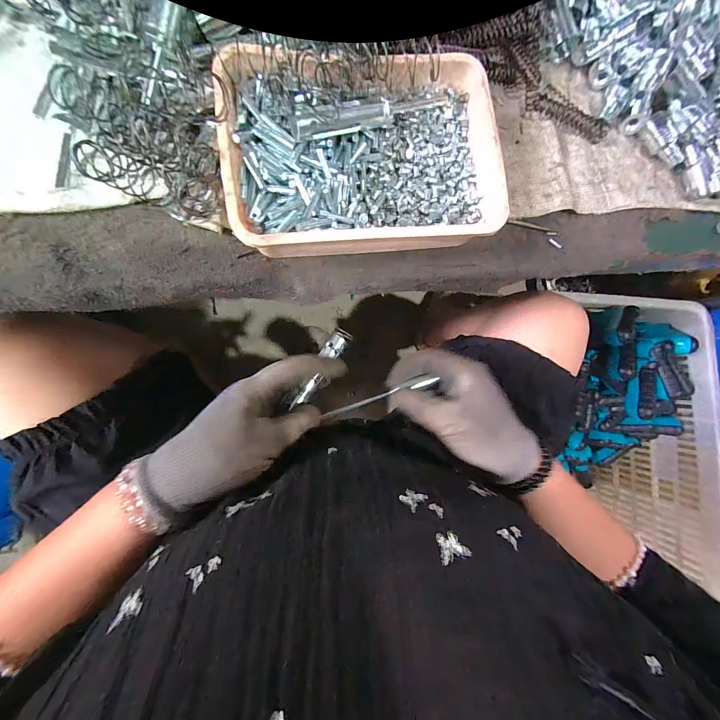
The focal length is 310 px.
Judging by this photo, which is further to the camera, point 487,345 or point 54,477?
point 487,345

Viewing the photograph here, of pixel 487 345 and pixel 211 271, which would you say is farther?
pixel 487 345

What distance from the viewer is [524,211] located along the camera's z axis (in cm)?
28.0

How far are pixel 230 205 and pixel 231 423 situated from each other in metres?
0.146

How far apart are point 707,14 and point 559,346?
1.084 ft

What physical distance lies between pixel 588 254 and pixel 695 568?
756 mm

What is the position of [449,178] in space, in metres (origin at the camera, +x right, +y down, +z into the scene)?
(0.073, -0.148, 0.252)

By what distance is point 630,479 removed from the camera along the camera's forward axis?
774mm

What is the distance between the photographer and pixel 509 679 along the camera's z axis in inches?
5.26

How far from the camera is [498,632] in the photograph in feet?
0.475

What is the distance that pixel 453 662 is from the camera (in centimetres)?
14.0

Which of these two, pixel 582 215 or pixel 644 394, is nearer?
pixel 582 215

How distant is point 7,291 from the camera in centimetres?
21.4

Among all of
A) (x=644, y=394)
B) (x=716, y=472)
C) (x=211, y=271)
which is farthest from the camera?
(x=716, y=472)

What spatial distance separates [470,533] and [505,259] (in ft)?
0.742

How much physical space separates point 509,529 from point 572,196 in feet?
0.939

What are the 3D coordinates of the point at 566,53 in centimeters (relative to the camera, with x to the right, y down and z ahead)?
(20.0, -29.8, 30.0)

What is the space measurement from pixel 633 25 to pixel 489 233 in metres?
0.240

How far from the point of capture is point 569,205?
276 millimetres

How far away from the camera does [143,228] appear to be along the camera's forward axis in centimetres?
22.8

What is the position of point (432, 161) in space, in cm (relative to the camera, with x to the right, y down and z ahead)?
(6.0, -16.2, 25.2)

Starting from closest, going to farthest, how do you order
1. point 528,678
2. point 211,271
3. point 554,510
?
point 528,678 < point 211,271 < point 554,510

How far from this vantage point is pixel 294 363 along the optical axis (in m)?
0.251
